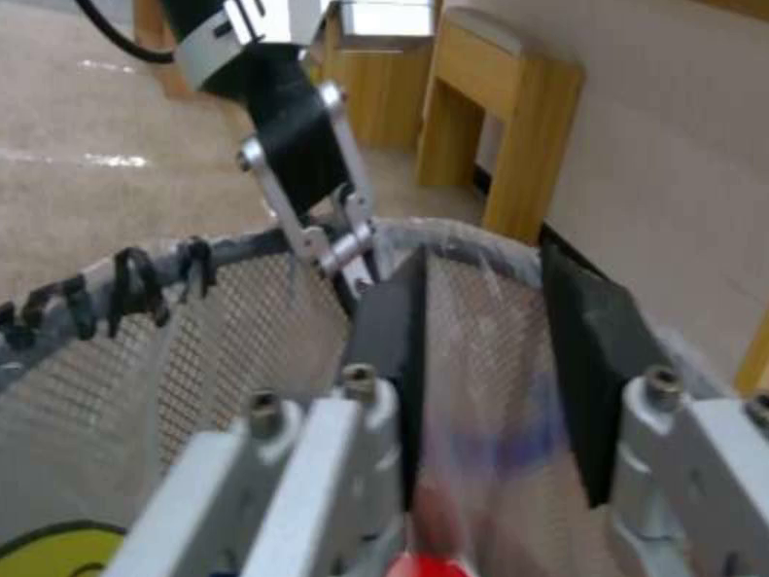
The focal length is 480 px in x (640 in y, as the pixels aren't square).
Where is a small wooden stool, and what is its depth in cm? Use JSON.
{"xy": [490, 68], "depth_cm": 115.8}
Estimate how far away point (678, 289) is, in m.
1.017
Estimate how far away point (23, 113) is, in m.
1.105
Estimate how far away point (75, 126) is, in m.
1.126
